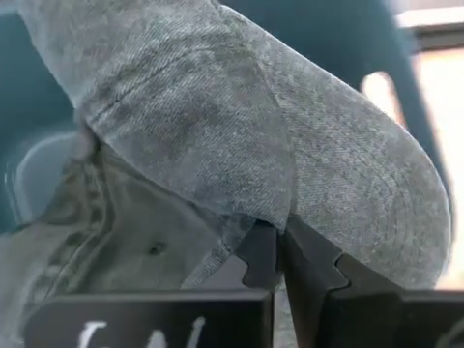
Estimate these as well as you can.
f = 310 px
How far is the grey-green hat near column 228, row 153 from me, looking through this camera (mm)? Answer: 105 mm.
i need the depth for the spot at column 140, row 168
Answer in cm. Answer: 11.3 cm.
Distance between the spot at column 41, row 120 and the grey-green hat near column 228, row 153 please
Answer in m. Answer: 0.188 m.
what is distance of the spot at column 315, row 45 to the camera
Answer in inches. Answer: 8.2 in.
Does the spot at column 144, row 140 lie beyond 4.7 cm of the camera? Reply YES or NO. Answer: YES.
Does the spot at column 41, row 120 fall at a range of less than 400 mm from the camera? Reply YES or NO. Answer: YES.
